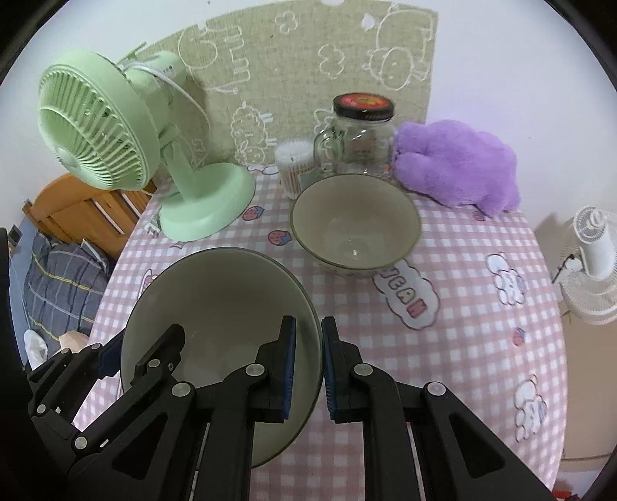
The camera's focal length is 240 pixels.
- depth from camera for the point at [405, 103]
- 27.3 cm
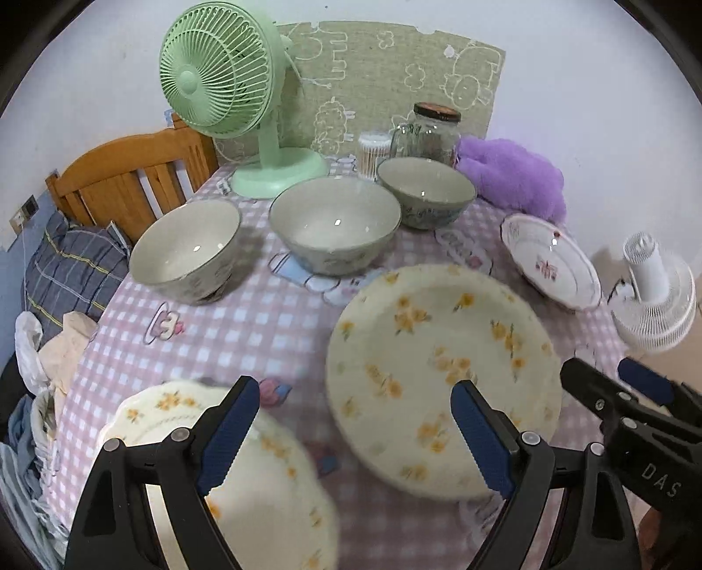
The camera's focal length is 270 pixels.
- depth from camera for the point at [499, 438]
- 6.8 cm
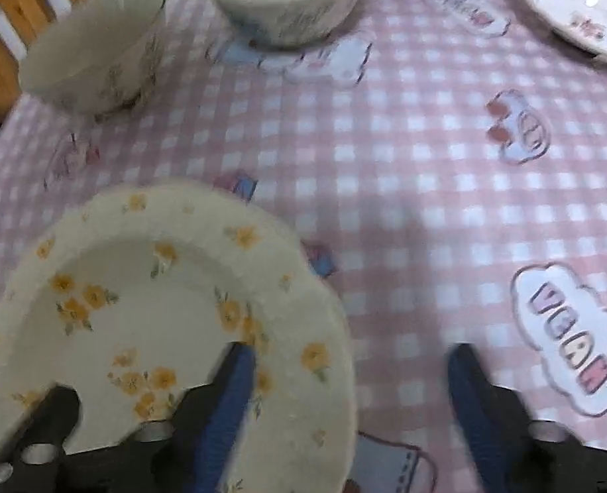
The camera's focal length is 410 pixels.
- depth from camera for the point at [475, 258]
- 21.1 cm
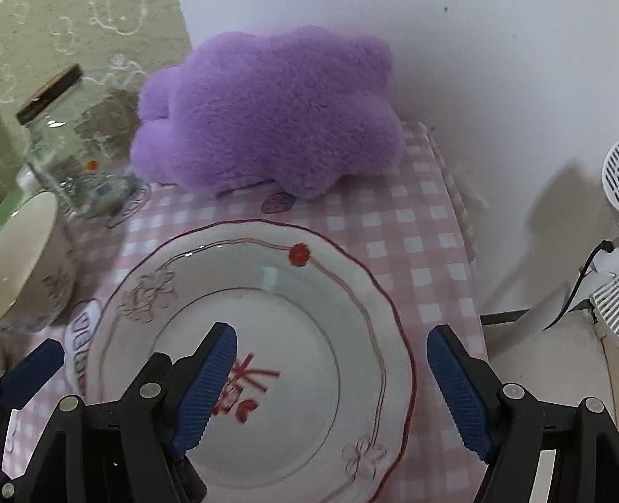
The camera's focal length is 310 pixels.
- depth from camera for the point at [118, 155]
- 23.1 cm
